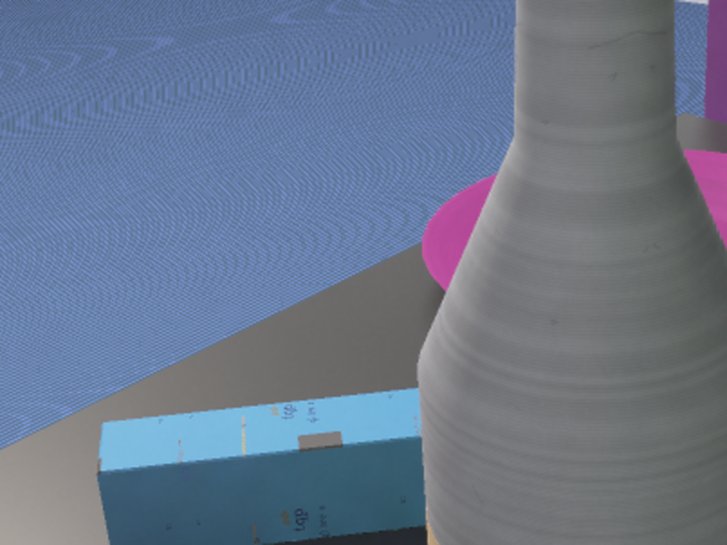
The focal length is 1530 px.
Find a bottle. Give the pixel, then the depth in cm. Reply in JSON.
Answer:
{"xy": [596, 410], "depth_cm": 29.2}

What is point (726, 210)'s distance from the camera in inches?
31.99

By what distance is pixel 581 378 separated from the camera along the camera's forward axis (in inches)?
11.50

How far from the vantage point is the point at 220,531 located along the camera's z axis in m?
0.582

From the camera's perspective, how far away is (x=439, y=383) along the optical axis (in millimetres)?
314

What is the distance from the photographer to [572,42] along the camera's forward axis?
28.0 centimetres
